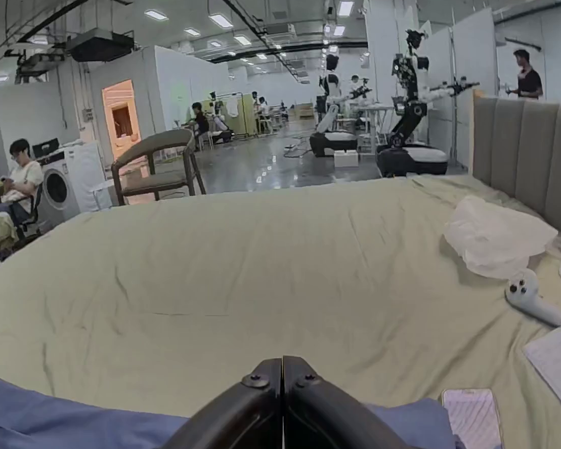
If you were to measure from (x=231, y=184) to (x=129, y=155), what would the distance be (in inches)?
69.28

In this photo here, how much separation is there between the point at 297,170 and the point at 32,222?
10.658 ft

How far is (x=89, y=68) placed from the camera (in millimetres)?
6390

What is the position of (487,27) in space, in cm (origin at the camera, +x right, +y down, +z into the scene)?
(189.3, -185.5, 178.2)

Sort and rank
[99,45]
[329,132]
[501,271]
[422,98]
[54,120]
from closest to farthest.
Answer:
[501,271] < [422,98] < [329,132] < [99,45] < [54,120]

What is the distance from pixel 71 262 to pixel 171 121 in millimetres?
7241

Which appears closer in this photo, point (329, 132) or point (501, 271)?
point (501, 271)

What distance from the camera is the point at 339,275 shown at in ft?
1.802

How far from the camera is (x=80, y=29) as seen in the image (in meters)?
5.559

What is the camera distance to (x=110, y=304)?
529 millimetres

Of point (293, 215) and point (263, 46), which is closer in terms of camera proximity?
point (293, 215)

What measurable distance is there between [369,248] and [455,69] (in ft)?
10.947

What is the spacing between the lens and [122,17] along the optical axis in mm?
6174

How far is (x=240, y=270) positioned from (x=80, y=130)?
838.6 centimetres

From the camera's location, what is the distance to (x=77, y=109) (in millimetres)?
6225

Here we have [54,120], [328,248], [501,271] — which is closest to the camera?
[501,271]

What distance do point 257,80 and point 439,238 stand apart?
7.909 meters

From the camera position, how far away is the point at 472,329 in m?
0.359

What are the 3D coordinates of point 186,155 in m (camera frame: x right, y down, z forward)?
(-0.627, -0.467, 1.834)

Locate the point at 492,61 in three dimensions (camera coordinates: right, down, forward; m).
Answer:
(1.911, -1.511, 1.876)

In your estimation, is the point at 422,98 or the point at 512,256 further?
the point at 422,98

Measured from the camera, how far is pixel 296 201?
988 mm

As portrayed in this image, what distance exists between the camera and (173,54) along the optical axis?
269.50 inches
